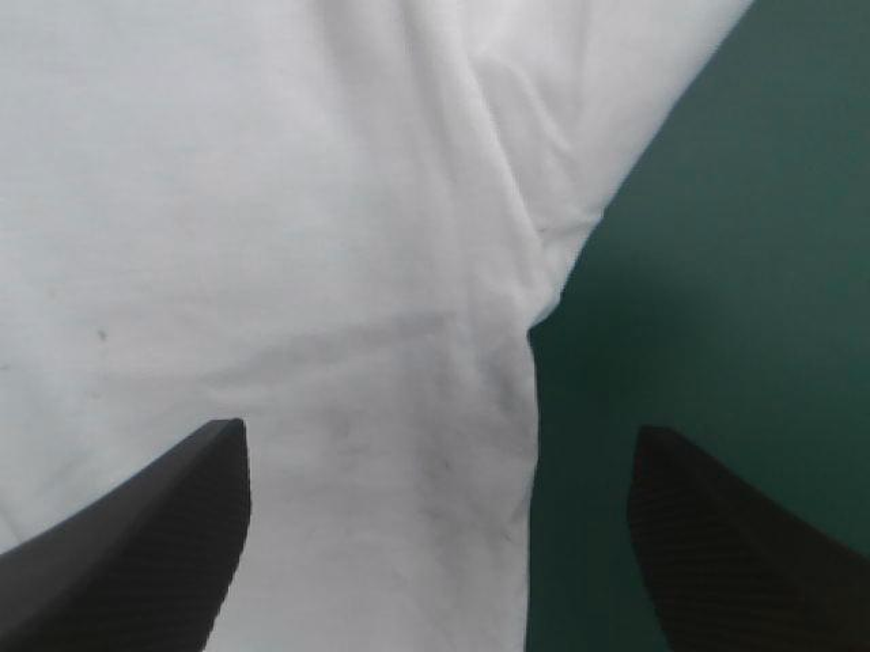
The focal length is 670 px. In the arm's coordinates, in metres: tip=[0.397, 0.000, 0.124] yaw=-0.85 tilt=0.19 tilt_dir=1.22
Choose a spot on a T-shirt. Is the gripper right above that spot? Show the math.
T-shirt: at (301, 218)
Where the gripper would land: (454, 394)
Gap right in the picture ≈ -0.037 m
Gap up in the picture ≈ 0.042 m
Picture right, in the arm's axes = (cos(yaw), sin(yaw)) = (cos(-0.85), sin(-0.85)) = (0.660, -0.751)
Picture up, in the arm's axes = (-sin(yaw), cos(yaw)) = (0.751, 0.660)
Move = gap right · picture right + gap up · picture up = -0.037 · (0.660, -0.751) + 0.042 · (0.751, 0.660) = (0.007, 0.056) m
Target = tip + move = (0.397, 0.000) + (0.007, 0.056) = (0.404, 0.056) m
Distance to move = √(0.007² + 0.056²) = 0.056 m
Lined up (within 0.02 m)? 0.056 ≥ 0.02, so no
